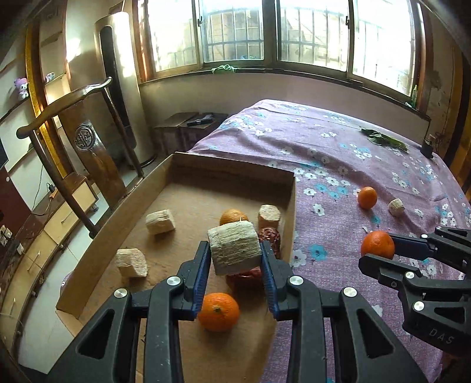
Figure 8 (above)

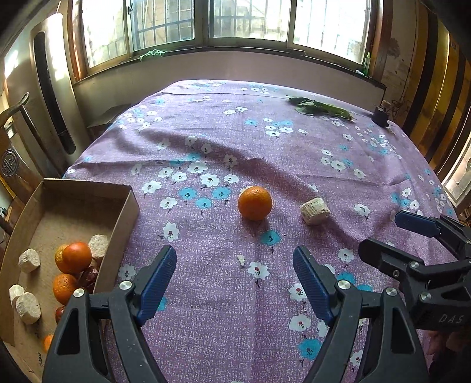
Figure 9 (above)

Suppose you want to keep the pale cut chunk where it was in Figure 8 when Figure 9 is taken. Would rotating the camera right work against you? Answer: No
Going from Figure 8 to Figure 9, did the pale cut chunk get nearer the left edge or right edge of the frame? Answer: Right edge
